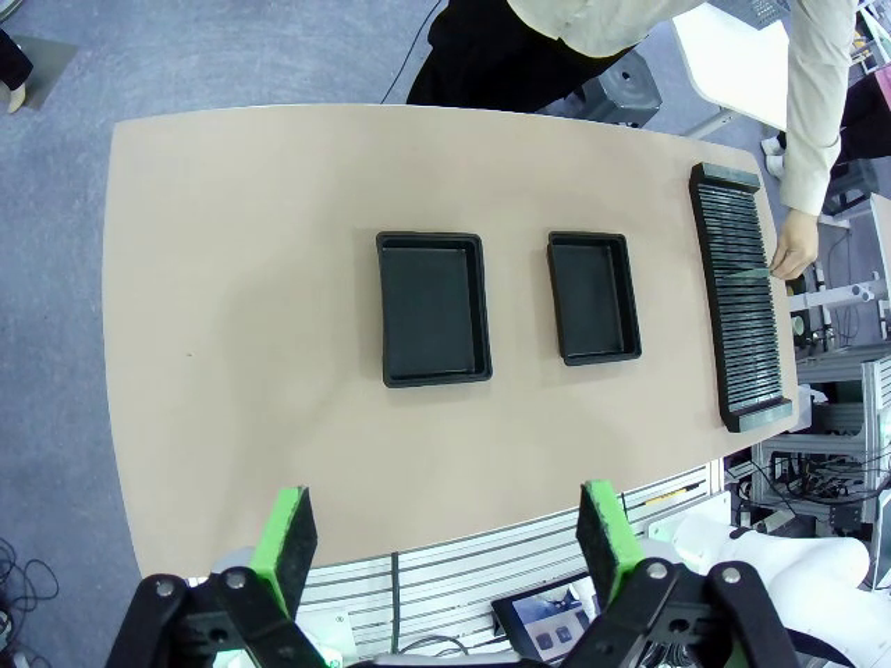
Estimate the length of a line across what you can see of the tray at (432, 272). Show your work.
Real span: about 13.0 cm
Edges: (383, 310), (484, 306)
Apparent span = sqrt((484 - 383)^2 + (310 - 306)^2) = 101 px
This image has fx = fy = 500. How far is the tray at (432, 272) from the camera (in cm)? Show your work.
Depth = focal length * real span / apparent span = 500 * 13.0 / 101 = 64.4 cm
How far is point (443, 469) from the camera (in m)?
0.631
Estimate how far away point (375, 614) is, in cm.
71.2
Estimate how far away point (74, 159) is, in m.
1.206
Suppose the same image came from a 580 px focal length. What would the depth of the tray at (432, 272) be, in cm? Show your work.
Depth = focal length * real span / apparent span = 580 * 13.0 / 101 = 74.7 cm
